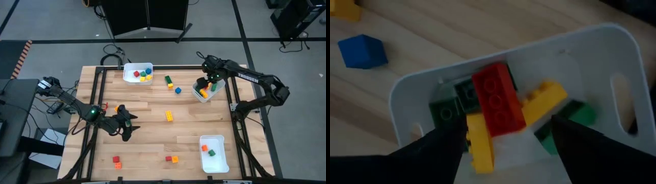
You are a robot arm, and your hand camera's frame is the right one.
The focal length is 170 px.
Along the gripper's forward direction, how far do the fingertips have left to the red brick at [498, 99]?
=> approx. 5.0cm
